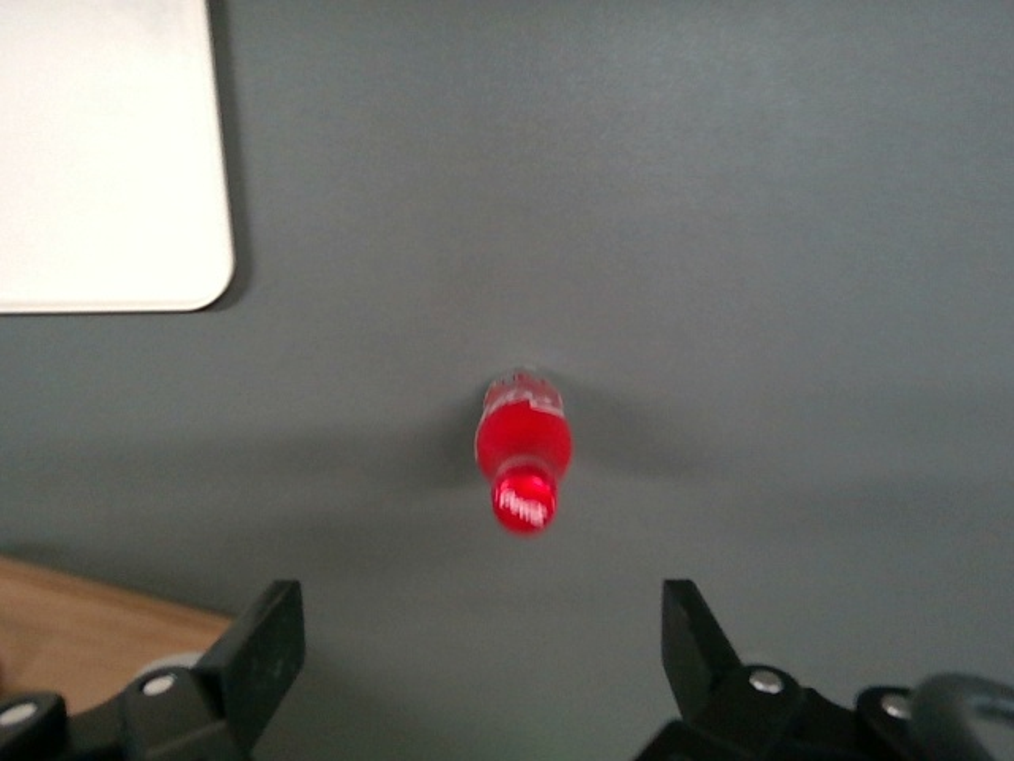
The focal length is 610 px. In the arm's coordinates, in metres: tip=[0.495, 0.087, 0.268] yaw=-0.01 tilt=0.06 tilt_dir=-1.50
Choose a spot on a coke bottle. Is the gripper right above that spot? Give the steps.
Coke bottle: at (520, 451)
Spot straight below the gripper: (493, 435)
Error right in the image ≈ 0.012 m
Error up in the image ≈ 0.000 m
Image right, in the arm's axes = (cos(yaw), sin(yaw)) = (cos(-0.01), sin(-0.01)) = (1.000, -0.010)
Image up, in the arm's axes = (-sin(yaw), cos(yaw)) = (0.010, 1.000)
Move = error right × image right + error up × image up = 0.012 × (1.000, -0.010) + 0.000 × (0.010, 1.000) = (0.012, 0.000) m
Goal = tip + move = (0.495, 0.087) + (0.012, 0.000) = (0.507, 0.087) m
Length of the move = √(0.012² + 0.000²) = 0.012 m
Lined up (within 0.02 m)? 0.012 < 0.02, so yes
